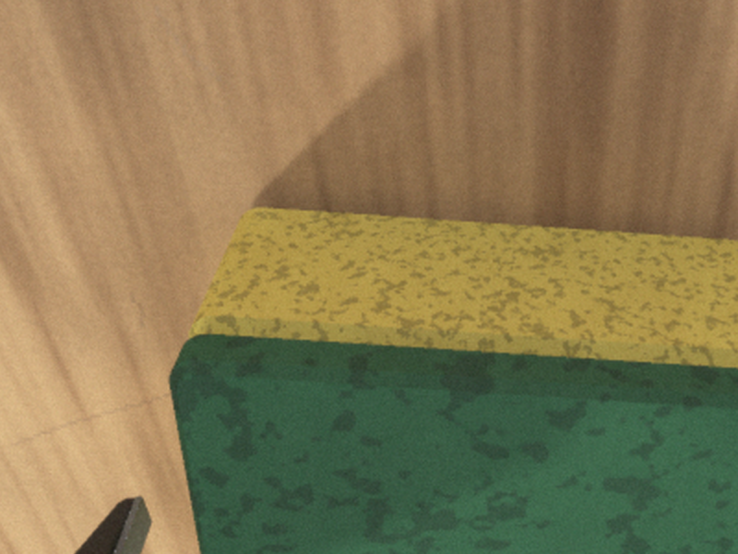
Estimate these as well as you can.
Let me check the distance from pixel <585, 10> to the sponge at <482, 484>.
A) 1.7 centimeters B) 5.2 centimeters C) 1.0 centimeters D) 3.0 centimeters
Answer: B
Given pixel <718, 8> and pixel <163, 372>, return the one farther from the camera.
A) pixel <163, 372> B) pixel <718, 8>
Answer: A
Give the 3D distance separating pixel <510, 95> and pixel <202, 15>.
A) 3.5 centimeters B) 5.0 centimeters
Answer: A
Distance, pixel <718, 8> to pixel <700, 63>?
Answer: 0.6 centimeters.
